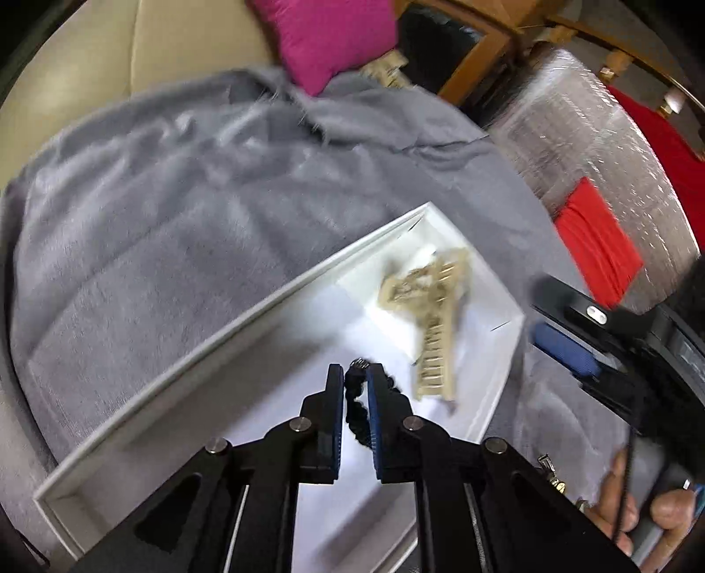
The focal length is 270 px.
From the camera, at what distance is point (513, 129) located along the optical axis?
2.259 feet

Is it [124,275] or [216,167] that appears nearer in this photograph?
[124,275]

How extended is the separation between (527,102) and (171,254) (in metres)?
1.08

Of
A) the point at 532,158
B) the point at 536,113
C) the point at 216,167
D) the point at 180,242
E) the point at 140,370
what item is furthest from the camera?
the point at 532,158

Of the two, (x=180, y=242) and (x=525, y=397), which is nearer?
(x=180, y=242)

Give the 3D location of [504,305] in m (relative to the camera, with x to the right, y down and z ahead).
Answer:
(0.133, 0.003, 0.209)

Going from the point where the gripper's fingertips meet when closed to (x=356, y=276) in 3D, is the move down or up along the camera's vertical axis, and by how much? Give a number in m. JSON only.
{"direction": "up", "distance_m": 0.053}

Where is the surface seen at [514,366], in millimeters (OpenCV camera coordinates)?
(168, 67, 238)

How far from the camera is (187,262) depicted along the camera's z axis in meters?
0.15

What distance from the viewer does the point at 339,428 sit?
79 millimetres

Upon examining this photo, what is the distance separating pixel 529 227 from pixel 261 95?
534 millimetres

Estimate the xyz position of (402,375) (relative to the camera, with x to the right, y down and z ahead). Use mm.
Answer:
(33, 48, 170)

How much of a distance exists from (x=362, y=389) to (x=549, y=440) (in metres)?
0.26

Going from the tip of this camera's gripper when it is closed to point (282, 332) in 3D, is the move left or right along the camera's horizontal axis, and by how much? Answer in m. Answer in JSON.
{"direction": "left", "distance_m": 0.040}

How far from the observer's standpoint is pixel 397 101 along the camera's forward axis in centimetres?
37.9

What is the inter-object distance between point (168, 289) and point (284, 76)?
13.49 inches

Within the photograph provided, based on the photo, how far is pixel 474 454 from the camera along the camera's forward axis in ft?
0.21

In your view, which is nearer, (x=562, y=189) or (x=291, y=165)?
(x=291, y=165)

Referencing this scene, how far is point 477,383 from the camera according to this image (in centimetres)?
17.2

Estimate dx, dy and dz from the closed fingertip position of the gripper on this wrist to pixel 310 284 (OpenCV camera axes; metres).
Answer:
(-0.025, -0.046, 0.036)

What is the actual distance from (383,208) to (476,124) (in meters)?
0.85

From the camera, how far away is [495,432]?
0.596ft

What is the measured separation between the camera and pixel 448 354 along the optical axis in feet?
0.51

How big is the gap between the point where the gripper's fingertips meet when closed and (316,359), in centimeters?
3.0

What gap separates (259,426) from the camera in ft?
0.40

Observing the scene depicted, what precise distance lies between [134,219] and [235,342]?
130 millimetres

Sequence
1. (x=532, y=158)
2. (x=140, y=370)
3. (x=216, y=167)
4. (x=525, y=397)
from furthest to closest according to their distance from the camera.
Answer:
(x=532, y=158), (x=525, y=397), (x=216, y=167), (x=140, y=370)
